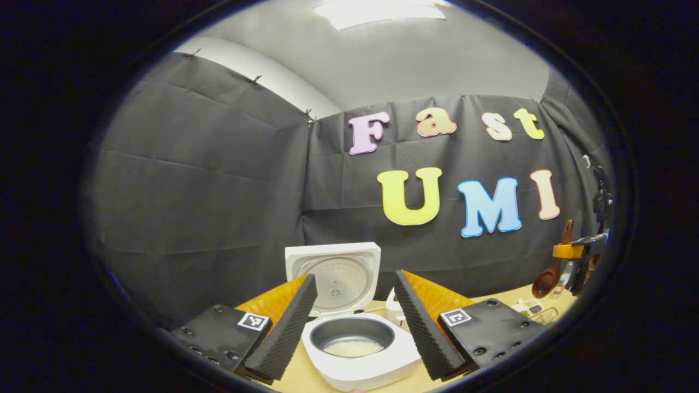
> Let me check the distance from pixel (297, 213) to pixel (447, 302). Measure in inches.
Around 45.3in.
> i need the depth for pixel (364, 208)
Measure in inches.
I'd estimate 38.2in.
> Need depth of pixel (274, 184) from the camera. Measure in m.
0.993m.
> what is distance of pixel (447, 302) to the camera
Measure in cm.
Roughly 7.6cm.
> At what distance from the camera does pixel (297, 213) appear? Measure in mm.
About 1146mm from the camera.
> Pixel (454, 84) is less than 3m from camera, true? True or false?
true
